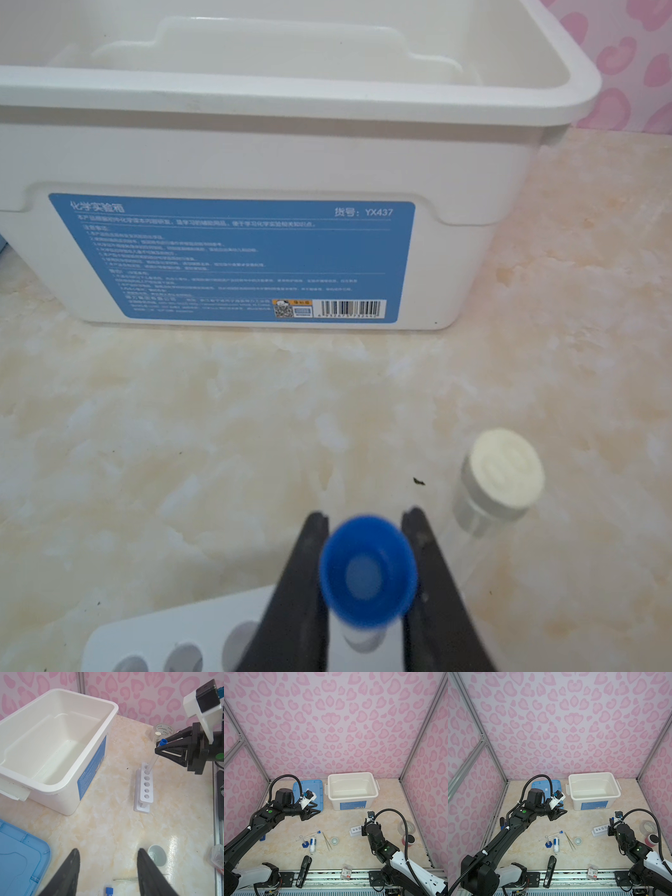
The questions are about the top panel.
> What width must the gripper clear to close on the blue cap at (369, 572), in cm?
1.6 centimetres wide.
> what depth is the blue cap at (369, 572) at
Report lengths in cm.
7.0 centimetres from the camera.
> Depth reading at the white-capped tube at (500, 477), in cm?
Estimated at 8.2 centimetres.
